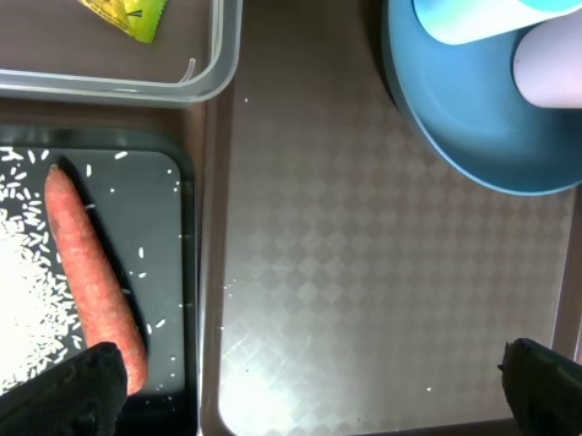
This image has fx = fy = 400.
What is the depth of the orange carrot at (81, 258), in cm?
22.4
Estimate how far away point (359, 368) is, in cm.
28.6
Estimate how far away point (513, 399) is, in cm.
9.0
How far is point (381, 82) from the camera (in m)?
0.262
